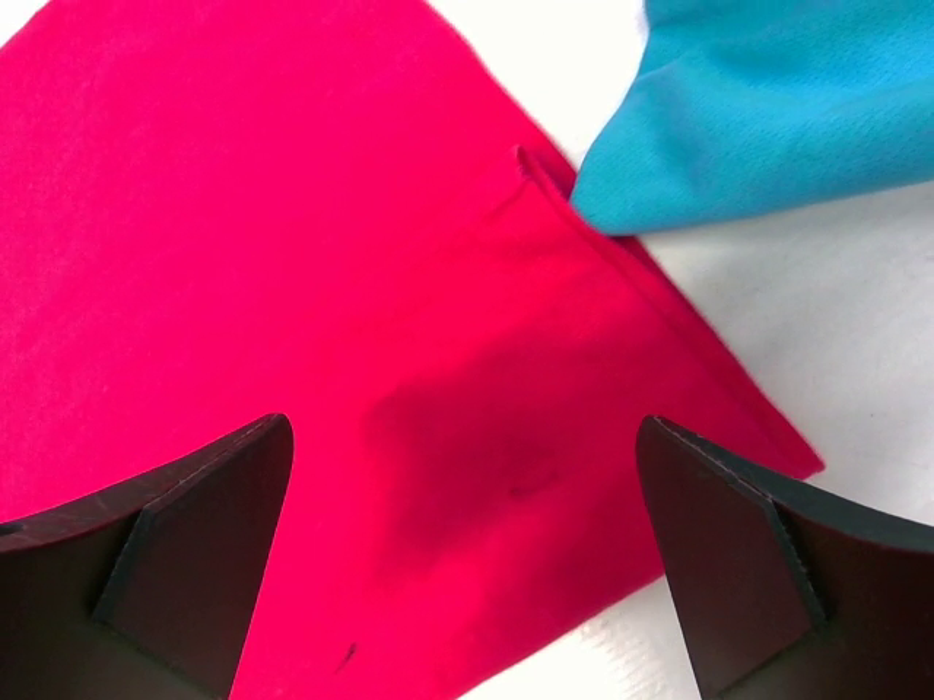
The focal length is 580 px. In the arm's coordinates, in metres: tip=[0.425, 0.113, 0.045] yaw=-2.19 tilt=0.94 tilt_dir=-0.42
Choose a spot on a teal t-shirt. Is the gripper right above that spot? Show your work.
Teal t-shirt: at (774, 102)
Going straight down, the gripper lands at: (483, 411)
Gap right in the image: about 0.077 m
Gap up in the image: about 0.073 m
Image right, in the arm's axes = (cos(yaw), sin(yaw)) = (cos(-2.19), sin(-2.19)) = (-0.580, -0.814)
Image up, in the arm's axes = (-sin(yaw), cos(yaw)) = (0.814, -0.580)
Move = gap right * image right + gap up * image up = 0.077 * (-0.580, -0.814) + 0.073 * (0.814, -0.580) = (0.015, -0.105) m
Goal = tip + move = (0.425, 0.113) + (0.015, -0.105) = (0.440, 0.008) m
Length of the move = sqrt(0.015^2 + (-0.105)^2) = 0.106 m
Lined up (within 0.02 m)? 0.106 >= 0.02, so no
